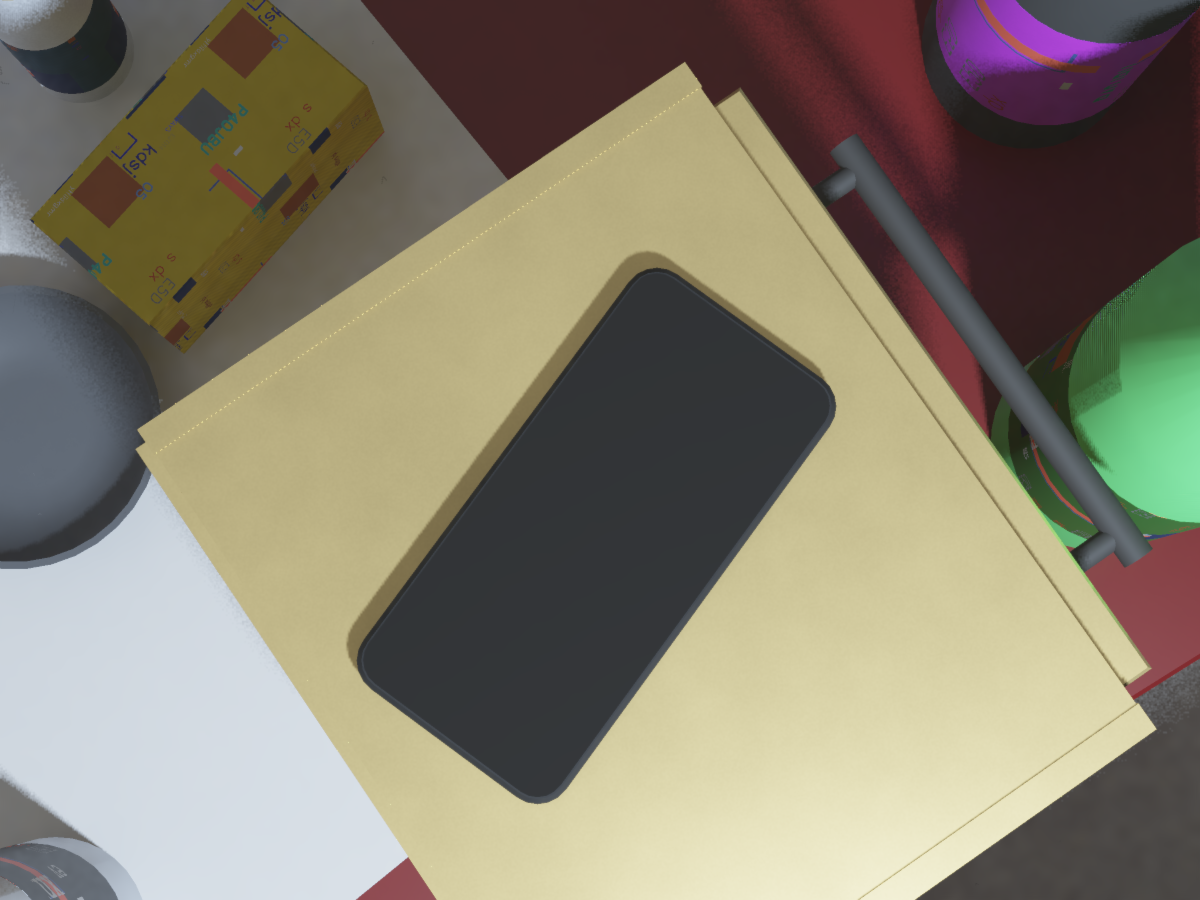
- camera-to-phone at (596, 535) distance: 63.9 centimetres.
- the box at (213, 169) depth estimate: 87.6 centimetres.
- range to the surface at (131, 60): 95.4 centimetres.
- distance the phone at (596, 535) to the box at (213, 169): 30.9 centimetres.
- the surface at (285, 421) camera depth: 65.0 centimetres.
